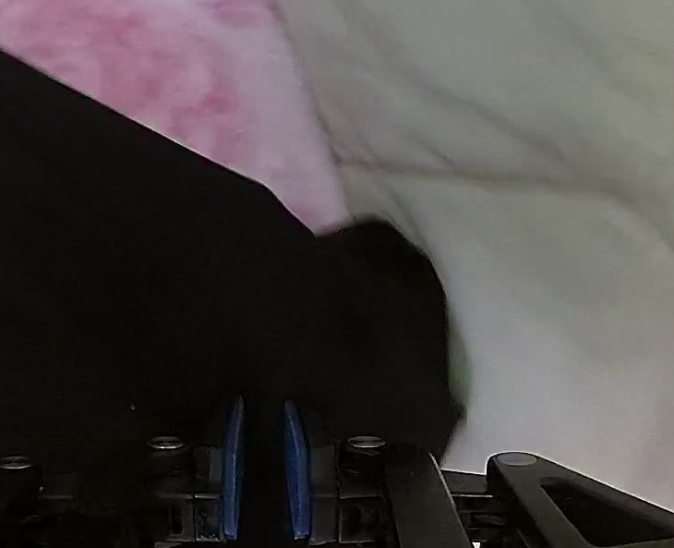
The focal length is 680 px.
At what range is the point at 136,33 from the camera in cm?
22.1

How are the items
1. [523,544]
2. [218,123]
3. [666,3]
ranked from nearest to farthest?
[523,544]
[666,3]
[218,123]

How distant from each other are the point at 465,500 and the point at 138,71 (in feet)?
0.593

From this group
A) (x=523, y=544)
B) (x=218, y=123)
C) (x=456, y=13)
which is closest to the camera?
(x=523, y=544)

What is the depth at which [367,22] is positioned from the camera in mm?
196

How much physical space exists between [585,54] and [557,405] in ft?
0.259

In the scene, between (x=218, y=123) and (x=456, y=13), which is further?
(x=218, y=123)

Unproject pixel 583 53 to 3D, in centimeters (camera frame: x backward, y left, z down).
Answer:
(-14.3, -5.7, -4.9)

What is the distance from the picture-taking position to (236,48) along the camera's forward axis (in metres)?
0.230

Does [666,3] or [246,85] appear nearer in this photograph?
[666,3]

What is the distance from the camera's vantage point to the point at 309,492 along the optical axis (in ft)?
0.305

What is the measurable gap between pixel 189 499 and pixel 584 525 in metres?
0.054

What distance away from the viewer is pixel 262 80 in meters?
0.226

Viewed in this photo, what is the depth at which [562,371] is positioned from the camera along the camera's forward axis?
14.8 centimetres

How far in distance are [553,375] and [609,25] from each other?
80 mm

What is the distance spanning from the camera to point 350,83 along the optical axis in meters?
0.204

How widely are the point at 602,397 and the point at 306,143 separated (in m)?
0.125

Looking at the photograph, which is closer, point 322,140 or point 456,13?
point 456,13

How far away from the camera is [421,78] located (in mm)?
179

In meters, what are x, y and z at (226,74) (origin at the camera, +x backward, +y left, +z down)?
(-0.223, 0.037, -0.068)

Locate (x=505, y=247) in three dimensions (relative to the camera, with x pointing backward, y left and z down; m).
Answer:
(-0.164, -0.042, -0.006)

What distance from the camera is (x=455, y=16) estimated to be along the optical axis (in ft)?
0.554
